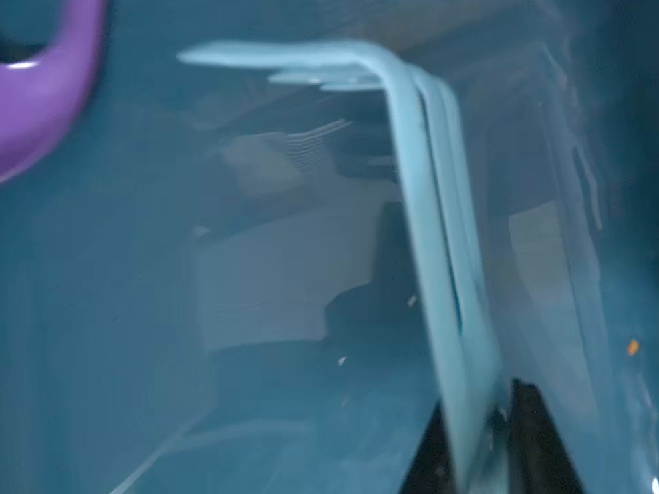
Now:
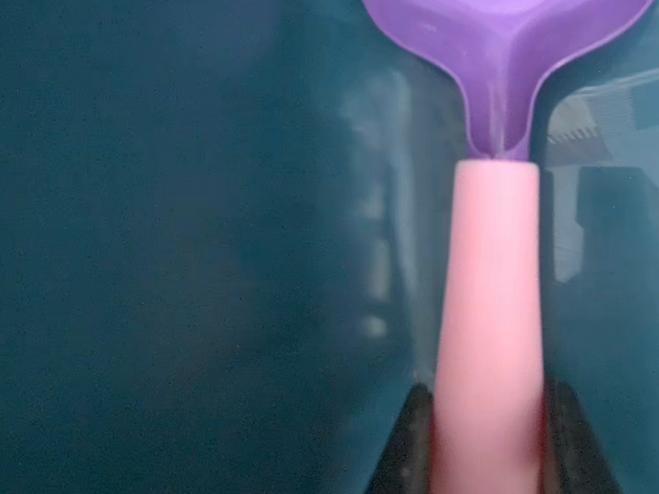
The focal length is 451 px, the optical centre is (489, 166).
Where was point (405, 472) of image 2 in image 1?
on the gripper
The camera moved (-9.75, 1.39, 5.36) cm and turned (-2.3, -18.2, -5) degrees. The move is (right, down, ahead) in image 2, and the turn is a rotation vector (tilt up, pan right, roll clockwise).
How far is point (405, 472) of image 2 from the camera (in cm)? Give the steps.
In image 1: it moves with the camera, so can't triangulate
Depth ≈ 7.1 cm
